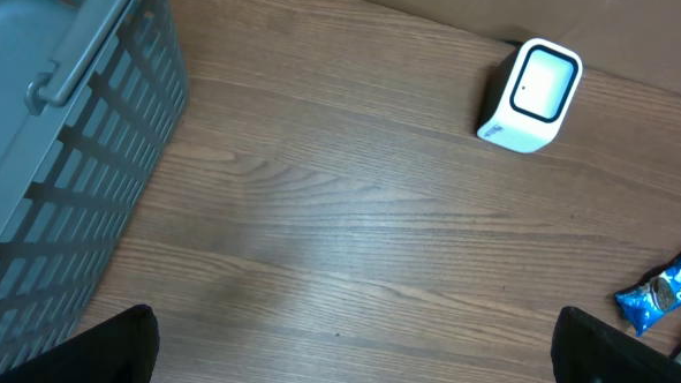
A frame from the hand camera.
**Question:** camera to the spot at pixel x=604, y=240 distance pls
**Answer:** Around 532mm

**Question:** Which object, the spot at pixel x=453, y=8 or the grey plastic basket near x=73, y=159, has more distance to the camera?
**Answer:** The spot at pixel x=453, y=8

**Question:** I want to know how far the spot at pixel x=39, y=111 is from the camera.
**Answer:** Around 186mm

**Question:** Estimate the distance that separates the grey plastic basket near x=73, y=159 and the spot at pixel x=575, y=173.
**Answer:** Around 598mm

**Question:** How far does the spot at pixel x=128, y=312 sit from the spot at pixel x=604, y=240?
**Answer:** Around 624mm

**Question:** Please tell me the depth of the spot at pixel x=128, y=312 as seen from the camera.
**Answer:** Around 87mm

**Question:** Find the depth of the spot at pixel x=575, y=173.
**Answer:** Around 540mm

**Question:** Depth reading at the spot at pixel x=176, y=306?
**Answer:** Around 432mm

